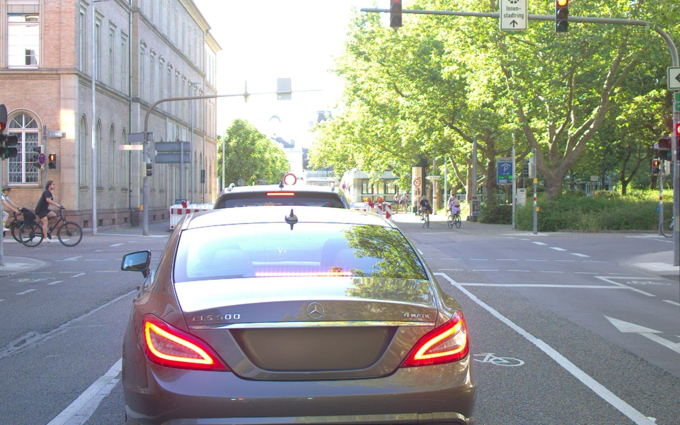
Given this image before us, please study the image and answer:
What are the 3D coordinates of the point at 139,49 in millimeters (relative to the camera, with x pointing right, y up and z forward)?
(-9166, 7328, 56211)

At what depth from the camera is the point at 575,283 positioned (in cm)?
2154

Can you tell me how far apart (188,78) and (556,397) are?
64748 mm

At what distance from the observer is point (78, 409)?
8.77 metres

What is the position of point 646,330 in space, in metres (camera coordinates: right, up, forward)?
(3.59, -1.41, 14.09)

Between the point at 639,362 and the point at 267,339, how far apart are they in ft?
21.3

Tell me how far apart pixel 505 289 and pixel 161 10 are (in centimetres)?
4421

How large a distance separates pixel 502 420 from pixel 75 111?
124 ft

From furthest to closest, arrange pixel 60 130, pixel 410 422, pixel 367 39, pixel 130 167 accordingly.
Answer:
pixel 367 39 → pixel 130 167 → pixel 60 130 → pixel 410 422

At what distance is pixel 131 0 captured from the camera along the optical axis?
5353cm

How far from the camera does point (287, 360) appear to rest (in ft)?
18.7

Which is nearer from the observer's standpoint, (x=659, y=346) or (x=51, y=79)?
(x=659, y=346)

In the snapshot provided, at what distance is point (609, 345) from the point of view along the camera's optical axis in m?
12.6

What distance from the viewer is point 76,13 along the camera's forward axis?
145 feet

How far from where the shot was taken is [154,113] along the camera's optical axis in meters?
58.3

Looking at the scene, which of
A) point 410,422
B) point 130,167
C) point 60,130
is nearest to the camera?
point 410,422

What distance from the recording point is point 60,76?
4427 centimetres

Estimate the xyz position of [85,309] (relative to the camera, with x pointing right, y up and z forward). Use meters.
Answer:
(-3.43, -1.37, 16.52)

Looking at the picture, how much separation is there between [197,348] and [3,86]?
40.6 metres

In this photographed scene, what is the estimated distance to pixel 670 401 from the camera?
918cm

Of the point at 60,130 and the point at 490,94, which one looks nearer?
the point at 60,130

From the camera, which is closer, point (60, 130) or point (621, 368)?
point (621, 368)

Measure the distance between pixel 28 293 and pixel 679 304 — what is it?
33.2 ft
